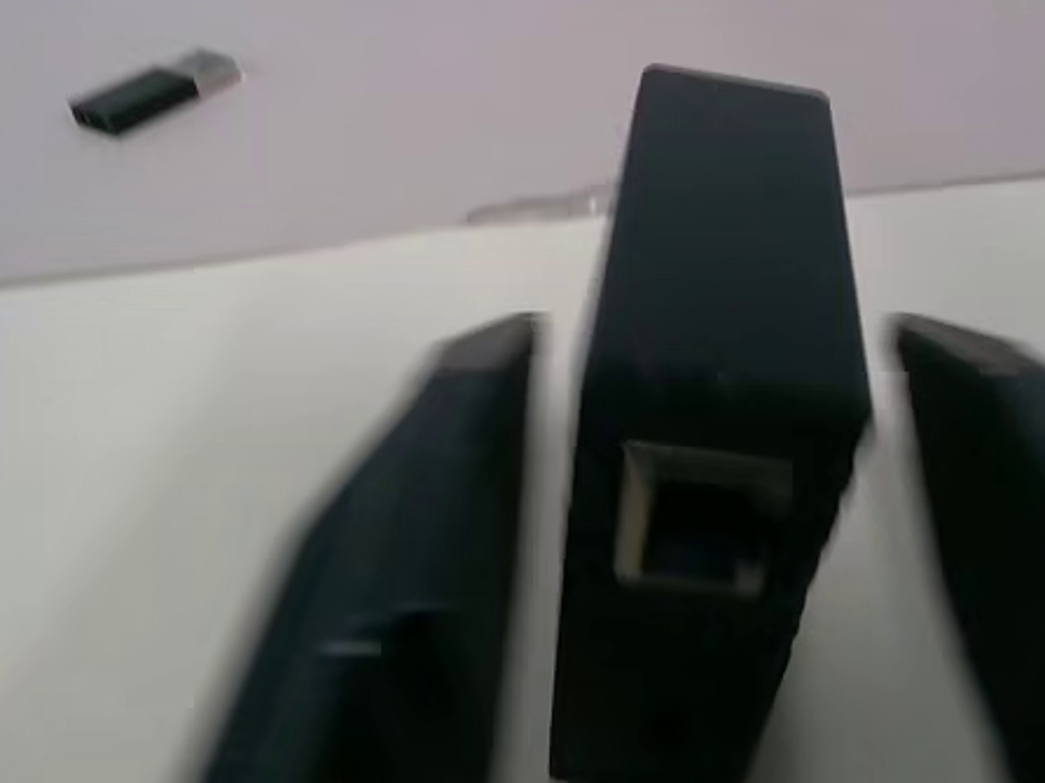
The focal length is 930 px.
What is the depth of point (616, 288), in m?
0.073
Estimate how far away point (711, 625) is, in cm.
7.4
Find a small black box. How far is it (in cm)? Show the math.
Location: (723, 391)
Edges: (579, 418), (851, 460)
Apparent size = √((851 − 579)² + (460 − 418)²) = 275 px
Real size ≈ 2.1 cm
Depth = focal length × real size / apparent size = 930 × 2.1 / 275 = 7.1 cm
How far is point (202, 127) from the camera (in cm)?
19.7
